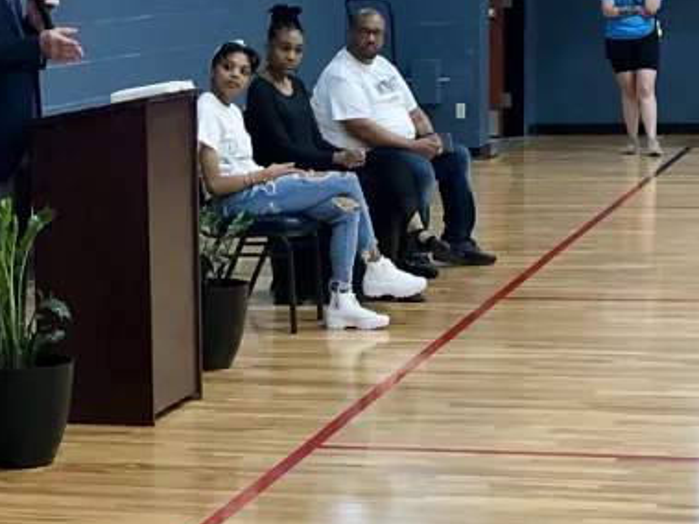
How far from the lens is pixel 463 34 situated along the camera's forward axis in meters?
13.4

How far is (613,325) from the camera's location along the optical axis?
751 cm

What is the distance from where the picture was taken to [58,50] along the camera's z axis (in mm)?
5411

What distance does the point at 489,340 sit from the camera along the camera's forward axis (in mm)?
7207

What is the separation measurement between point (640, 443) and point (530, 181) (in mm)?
6783

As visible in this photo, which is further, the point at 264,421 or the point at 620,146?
the point at 620,146

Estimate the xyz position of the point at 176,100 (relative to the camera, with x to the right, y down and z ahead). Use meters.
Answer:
(-0.53, -0.49, 5.96)

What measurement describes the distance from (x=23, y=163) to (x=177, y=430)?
91 cm

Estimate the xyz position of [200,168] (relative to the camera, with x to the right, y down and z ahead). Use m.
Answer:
(-0.54, -0.33, 7.07)

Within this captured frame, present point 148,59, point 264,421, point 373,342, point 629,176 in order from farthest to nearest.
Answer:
point 629,176, point 148,59, point 373,342, point 264,421

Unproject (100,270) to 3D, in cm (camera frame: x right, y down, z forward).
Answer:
(-73, 3, 573)

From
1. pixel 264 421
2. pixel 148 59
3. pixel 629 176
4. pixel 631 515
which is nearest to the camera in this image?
pixel 631 515

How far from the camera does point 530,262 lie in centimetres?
903

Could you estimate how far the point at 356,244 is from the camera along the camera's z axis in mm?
7688

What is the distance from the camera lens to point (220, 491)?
16.8 ft

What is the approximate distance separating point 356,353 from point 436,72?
6.68 m

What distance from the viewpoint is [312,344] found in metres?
7.16

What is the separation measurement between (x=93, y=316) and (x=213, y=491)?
2.94 ft

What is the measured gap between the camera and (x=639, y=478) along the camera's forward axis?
5.24 meters

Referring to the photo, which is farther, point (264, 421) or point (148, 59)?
point (148, 59)

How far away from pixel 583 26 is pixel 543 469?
10171 mm

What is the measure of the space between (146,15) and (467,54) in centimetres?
391

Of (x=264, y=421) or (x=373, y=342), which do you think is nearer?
(x=264, y=421)
